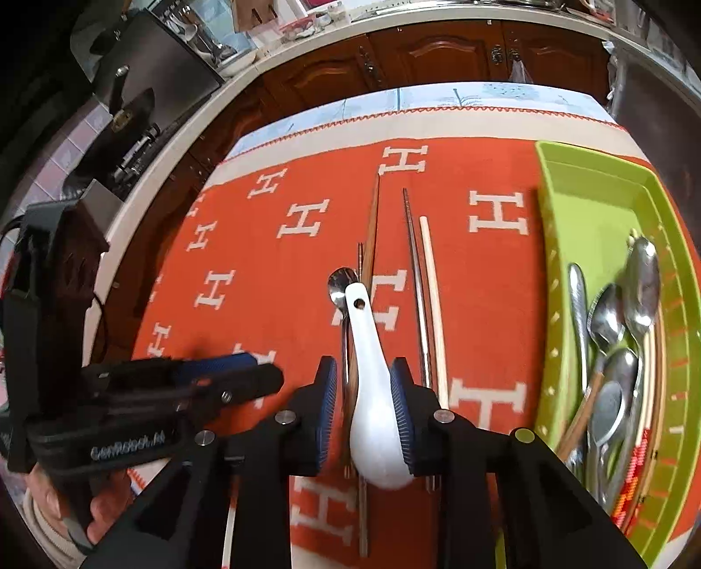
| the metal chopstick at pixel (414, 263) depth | 7.3 inches |
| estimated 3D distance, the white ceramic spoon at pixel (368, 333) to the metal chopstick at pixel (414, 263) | 2.4 inches |
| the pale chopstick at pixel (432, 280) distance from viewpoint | 6.8 inches |
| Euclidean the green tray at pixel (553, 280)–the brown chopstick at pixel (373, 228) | 5.5 inches |
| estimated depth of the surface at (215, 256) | 11.0 inches |
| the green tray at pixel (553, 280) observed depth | 5.1 inches |
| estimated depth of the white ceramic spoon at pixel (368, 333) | 6.3 inches |
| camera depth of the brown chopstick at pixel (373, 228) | 8.3 inches |
